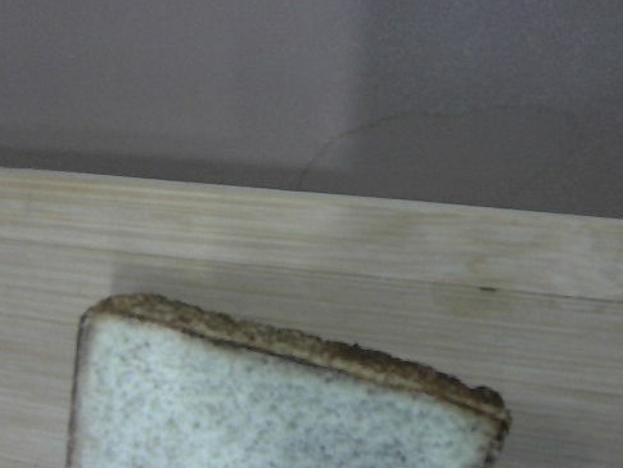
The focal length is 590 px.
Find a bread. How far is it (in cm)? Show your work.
Pixel: (210, 415)
Edges: (73, 406), (502, 406)
Apparent size = 502 - 73 = 429 px
Real size: about 11.2 cm
Depth = focal length * real size / apparent size = 590 * 11.2 / 429 = 15.4 cm
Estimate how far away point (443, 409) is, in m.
0.139
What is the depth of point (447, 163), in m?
0.169
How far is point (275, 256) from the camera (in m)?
0.163
